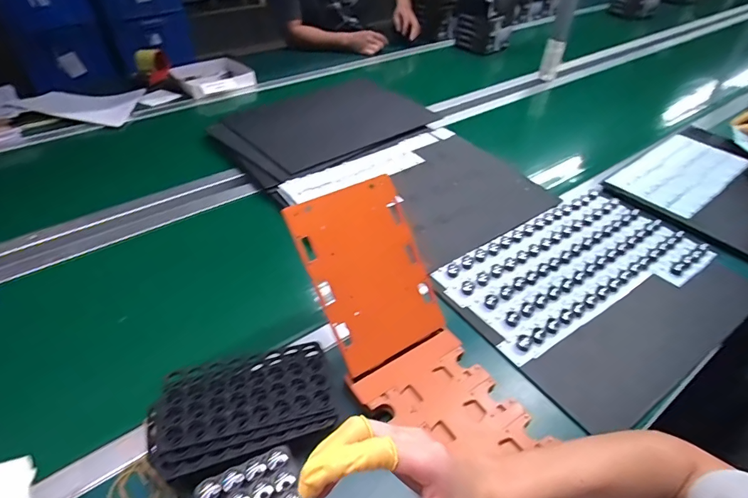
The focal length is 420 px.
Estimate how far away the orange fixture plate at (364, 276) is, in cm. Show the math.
Endpoints: (331, 192), (401, 354)
Real span: about 24.3 cm
Span in pixels = sqrt((401 - 331)^2 + (354 - 192)^2) = 176 px
Distance = focal length * real span / span in pixels = 420 * 24.3 / 176 = 58.0 cm
